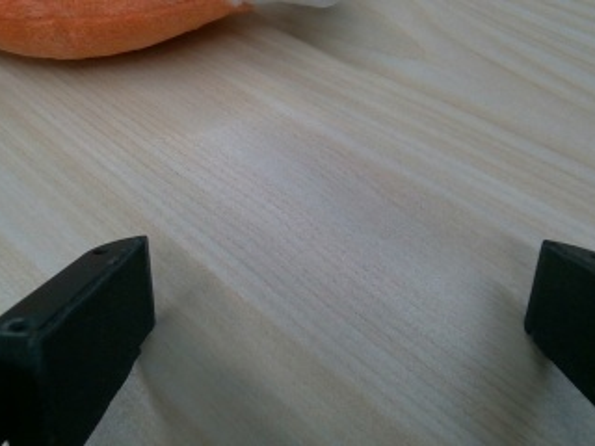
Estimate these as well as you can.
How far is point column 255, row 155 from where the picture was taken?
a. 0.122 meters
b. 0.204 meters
a

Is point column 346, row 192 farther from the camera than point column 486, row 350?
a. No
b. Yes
b

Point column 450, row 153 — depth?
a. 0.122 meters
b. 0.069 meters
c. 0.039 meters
a

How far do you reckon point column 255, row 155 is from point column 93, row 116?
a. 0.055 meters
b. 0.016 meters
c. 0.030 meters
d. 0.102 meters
a

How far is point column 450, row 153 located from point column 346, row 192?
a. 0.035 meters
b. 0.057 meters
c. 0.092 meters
a

